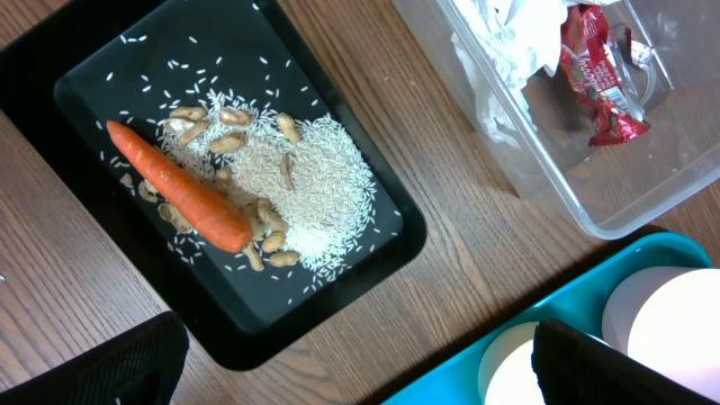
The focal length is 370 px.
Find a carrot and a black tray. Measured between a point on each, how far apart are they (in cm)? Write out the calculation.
Carrot: at (218, 221), depth: about 25.8 cm
Black tray: at (241, 333), depth: about 30.4 cm
Offset across the image: about 9.6 cm
Depth offset = 30.4 - 25.8 = 4.6 cm
Distance = sqrt(offset across the image^2 + depth offset^2) = sqrt(9.6^2 + 4.6^2) = 10.6 cm
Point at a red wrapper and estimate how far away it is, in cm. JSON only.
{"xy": [586, 63], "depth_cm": 25.6}
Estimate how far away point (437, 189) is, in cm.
30.3
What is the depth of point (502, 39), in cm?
25.5
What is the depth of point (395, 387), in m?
0.323
